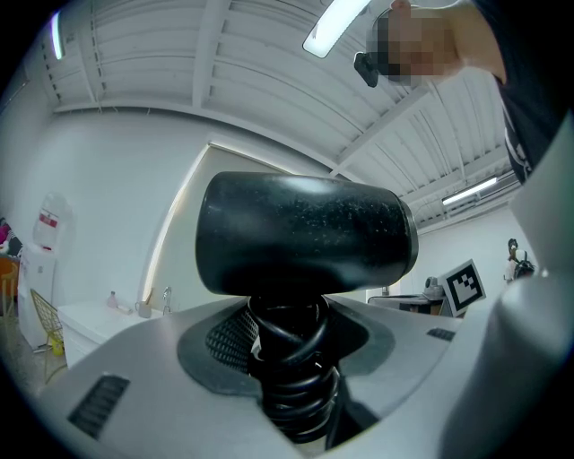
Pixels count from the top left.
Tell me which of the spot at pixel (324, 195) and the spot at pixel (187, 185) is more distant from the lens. the spot at pixel (187, 185)
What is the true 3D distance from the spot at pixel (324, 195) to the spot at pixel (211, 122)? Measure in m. 2.03 m
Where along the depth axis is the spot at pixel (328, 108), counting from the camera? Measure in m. 1.23 m
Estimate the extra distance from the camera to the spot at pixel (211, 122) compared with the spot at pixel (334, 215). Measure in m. 1.21 m
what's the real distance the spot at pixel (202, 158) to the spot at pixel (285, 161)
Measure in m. 1.02 m
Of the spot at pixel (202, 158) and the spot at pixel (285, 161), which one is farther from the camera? the spot at pixel (285, 161)
